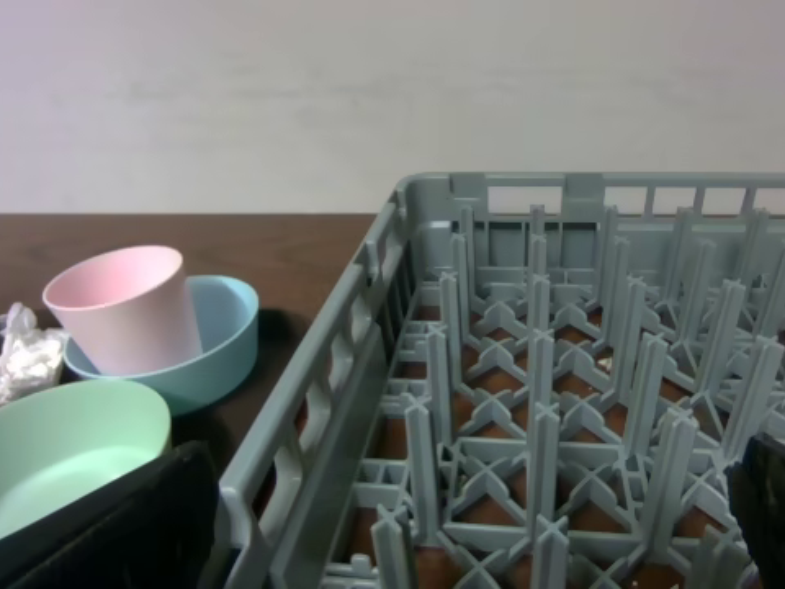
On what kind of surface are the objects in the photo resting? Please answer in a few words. A dark brown tabletop
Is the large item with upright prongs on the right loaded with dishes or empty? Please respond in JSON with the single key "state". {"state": "empty"}
How far ahead, along the approach direction, is the rack seen at column 604, row 377 from the gripper fingers in inches? 8.7
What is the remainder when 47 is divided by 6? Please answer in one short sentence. The remainder is 5.
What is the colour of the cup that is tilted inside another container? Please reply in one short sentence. The tilted cup is pink.
